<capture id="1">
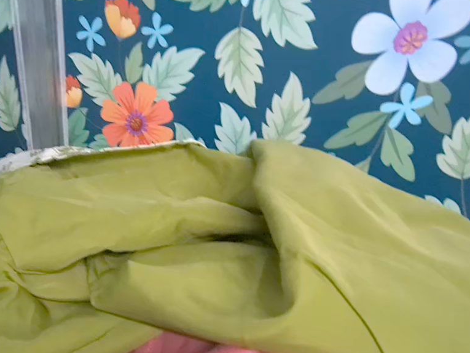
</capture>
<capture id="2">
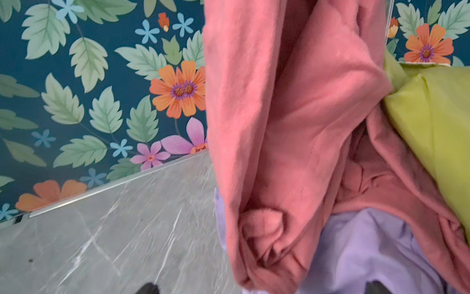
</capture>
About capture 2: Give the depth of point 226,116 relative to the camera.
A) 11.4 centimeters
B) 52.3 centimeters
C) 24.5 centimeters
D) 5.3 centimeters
A

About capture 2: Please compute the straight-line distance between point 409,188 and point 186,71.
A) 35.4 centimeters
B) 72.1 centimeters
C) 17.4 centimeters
A

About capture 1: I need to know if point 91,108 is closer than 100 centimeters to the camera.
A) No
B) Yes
B

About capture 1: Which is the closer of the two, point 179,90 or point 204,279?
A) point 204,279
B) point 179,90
A

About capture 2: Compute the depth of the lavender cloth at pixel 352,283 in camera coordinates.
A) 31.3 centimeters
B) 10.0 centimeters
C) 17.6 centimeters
C

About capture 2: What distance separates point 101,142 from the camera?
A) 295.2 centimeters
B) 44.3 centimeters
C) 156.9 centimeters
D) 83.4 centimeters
B

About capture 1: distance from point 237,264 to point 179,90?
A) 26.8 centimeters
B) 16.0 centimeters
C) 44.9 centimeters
A

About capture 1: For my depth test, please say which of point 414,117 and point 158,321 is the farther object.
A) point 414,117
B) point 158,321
A

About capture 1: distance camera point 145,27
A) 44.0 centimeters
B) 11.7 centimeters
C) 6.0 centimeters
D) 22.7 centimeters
A

